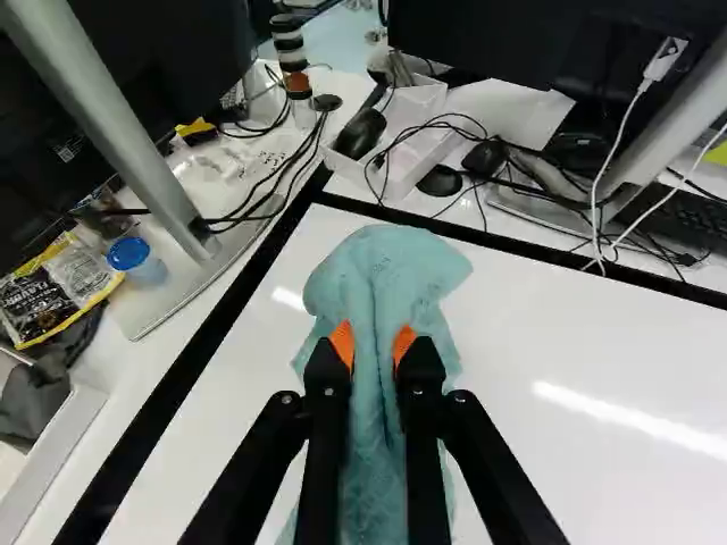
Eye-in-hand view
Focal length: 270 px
Seen from the camera, the surface at (182, 516) lies further off than the surface at (499, 476) by about 15.3 centimetres.
The photo places the green towel at pixel (387, 279) at a depth of 14.3 centimetres.
Between the snack packet at pixel (78, 284) and the white tabletop at pixel (558, 341), the one that lies farther from the camera is the snack packet.
The photo places the surface at (577, 77) at a depth of 36.3 centimetres.
The surface at (469, 321) lies at roughly 35.2 centimetres from the camera.
A straight line from the snack packet at pixel (78, 284) to the white tabletop at pixel (558, 341) would be 69.0 centimetres long.
